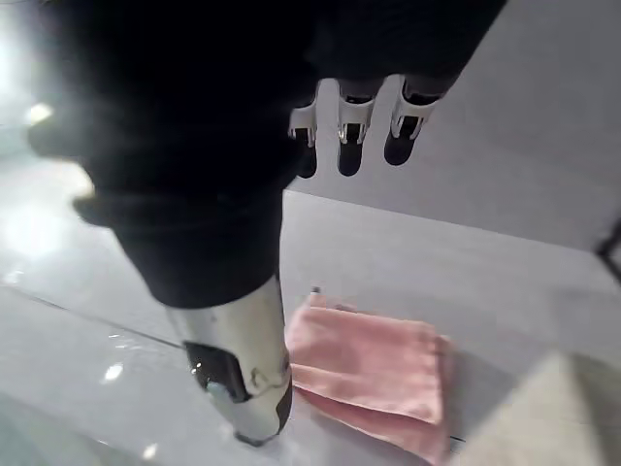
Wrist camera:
Distance of the surface at (55, 91) from the lens? Roughly is fine. Don't use digits.
Ten centimetres.
Find the real distance, not the image one, between the surface at (55, 91) and the surface at (108, 398). Roughly is fine. Don't use digits.
Sixty-three centimetres.
How much is the distance from the surface at (109, 152) to the surface at (33, 364)? Roughly is fine. Don't use digits.
Seventy-three centimetres.
Is the surface at (109, 152) nearer to the camera than the surface at (245, 347), or the other way round?
The surface at (109, 152).
Depth order question: does the surface at (33, 364) come after the surface at (78, 118) going away from the camera? Answer yes or no.
Yes.
Report the depth value at the surface at (54, 438). Roughly is fine. Don't use digits.
Forty-eight centimetres.
